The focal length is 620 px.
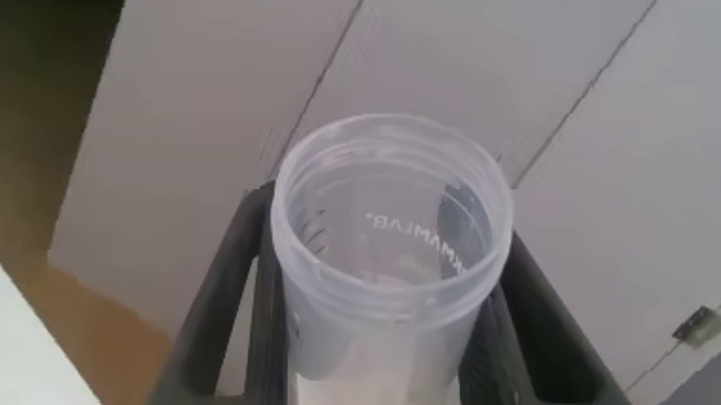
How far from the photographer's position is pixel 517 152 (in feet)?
3.205

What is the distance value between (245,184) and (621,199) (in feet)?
2.302

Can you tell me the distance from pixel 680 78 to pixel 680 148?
0.089m

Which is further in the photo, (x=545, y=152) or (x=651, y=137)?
(x=545, y=152)

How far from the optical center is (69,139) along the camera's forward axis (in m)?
1.973

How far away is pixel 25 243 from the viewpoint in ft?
5.015

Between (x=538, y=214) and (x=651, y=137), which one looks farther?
(x=538, y=214)

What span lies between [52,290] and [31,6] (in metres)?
1.765

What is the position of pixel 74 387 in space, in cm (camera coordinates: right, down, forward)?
(-20.1, 13.0, 41.2)

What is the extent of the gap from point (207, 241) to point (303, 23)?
0.509 m

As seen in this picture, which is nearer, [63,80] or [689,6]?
[689,6]

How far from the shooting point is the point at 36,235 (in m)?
1.567

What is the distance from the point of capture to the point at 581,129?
88.6 cm

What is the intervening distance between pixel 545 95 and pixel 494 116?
0.266 feet

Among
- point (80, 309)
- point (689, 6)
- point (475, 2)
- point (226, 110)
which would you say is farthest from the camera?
point (80, 309)

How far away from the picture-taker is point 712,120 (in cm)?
81.0

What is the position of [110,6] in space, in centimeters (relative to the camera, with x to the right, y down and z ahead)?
(-126.0, -98.5, 304.4)

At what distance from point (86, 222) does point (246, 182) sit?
0.451 m

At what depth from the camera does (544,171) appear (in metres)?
0.917

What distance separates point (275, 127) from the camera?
1.182 meters

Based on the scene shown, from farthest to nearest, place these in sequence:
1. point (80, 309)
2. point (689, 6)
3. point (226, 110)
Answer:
point (80, 309)
point (226, 110)
point (689, 6)

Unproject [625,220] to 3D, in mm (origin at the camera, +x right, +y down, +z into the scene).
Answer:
(365, 26, 877)

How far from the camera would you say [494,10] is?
0.955m
